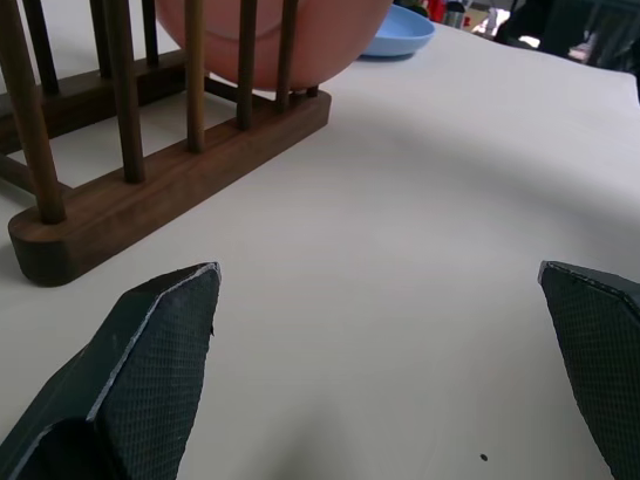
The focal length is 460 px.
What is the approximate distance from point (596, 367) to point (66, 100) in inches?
10.96

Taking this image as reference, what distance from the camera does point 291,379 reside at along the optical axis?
15.4 centimetres

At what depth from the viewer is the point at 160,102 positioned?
31.4cm

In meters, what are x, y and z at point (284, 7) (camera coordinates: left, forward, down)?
(0.019, 0.248, -0.126)

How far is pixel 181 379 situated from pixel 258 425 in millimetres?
68

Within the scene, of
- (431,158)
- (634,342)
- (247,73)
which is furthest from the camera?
(431,158)

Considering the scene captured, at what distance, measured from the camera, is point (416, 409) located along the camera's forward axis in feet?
0.494

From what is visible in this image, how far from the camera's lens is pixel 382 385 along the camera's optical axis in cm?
15.6

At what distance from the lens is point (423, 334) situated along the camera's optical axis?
0.178 m

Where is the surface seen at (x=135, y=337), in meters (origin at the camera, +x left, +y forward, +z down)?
(0.026, 0.066, 0.014)

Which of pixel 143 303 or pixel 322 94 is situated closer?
pixel 143 303

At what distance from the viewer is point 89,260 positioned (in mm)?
180

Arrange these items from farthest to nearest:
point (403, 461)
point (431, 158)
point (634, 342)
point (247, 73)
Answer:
point (431, 158) > point (247, 73) > point (403, 461) > point (634, 342)

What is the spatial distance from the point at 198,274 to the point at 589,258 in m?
0.222

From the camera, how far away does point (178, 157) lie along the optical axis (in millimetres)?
222

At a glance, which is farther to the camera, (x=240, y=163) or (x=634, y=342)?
(x=240, y=163)

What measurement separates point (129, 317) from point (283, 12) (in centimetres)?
22.5

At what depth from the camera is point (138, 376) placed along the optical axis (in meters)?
0.066

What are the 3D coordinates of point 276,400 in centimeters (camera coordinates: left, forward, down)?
(1.4, 14.7, 5.1)

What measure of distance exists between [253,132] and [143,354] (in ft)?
0.667

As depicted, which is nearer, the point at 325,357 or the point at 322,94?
the point at 325,357

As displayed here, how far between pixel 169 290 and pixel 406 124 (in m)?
0.301

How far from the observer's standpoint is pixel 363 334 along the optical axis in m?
0.174
